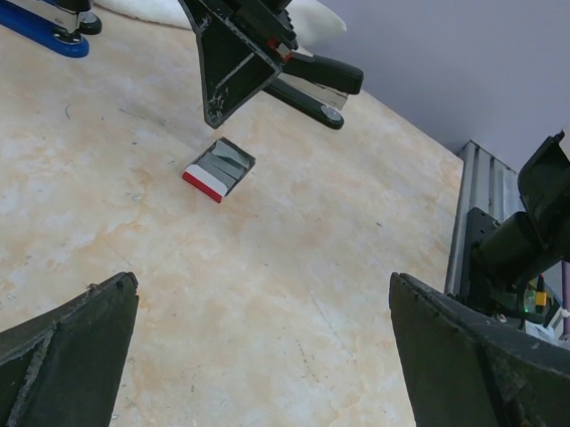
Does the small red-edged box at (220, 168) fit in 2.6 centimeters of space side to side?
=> No.
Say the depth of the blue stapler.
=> 38.1 centimeters.
